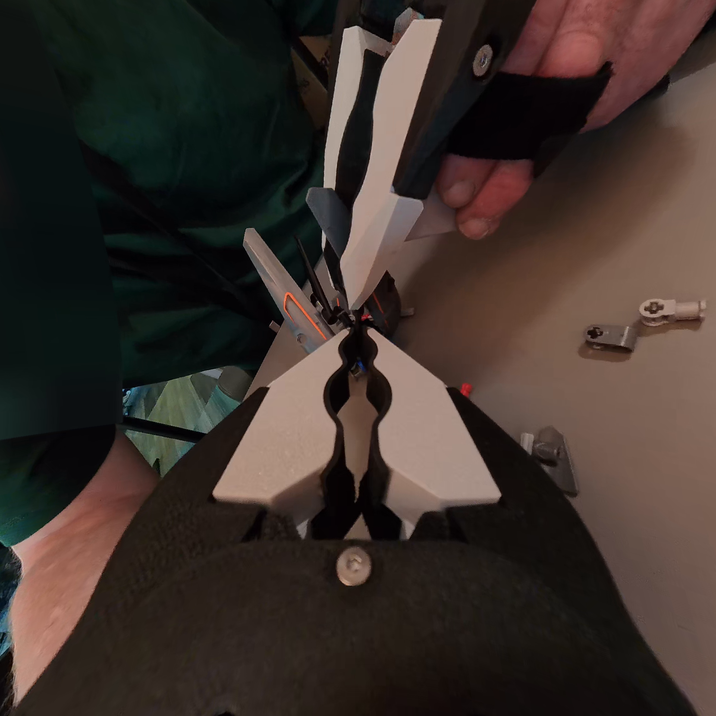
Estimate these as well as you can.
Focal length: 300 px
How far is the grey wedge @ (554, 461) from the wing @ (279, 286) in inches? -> Just about 6.4 inches.
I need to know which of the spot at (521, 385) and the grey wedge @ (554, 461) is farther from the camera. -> The spot at (521, 385) sits farther back.
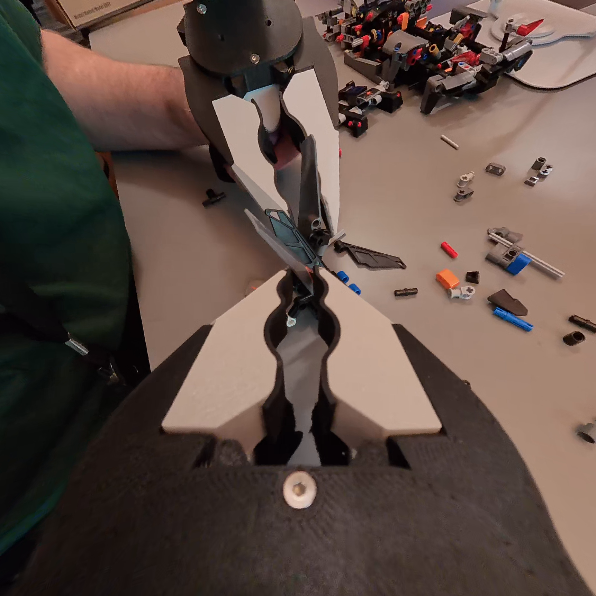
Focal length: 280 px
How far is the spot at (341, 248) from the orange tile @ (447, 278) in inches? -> Just about 3.3 inches.
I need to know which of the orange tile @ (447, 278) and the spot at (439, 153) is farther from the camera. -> The spot at (439, 153) sits farther back.
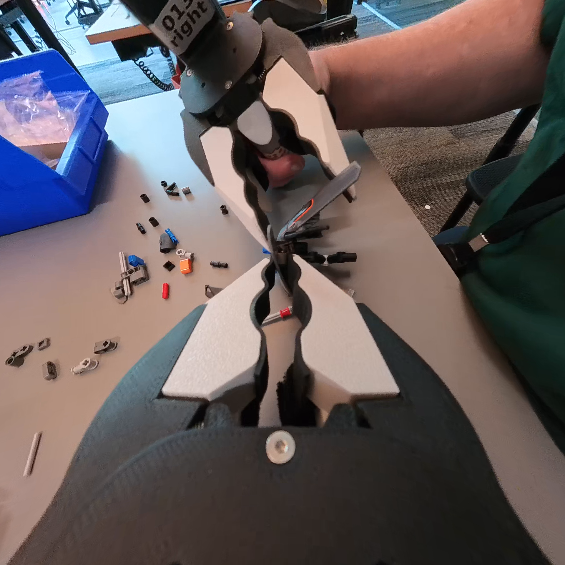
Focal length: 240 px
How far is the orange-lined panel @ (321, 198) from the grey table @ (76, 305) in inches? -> Just about 9.6 inches.
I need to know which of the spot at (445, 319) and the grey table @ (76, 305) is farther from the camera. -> The grey table @ (76, 305) sits farther back.
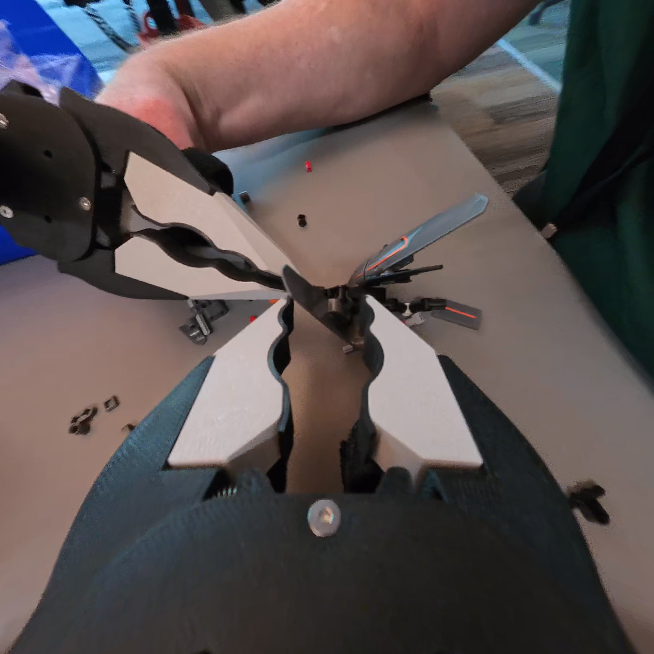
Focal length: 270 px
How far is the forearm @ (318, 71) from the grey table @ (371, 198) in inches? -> Just about 4.4 inches.
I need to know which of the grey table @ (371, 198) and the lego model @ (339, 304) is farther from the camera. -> The grey table sits farther back.
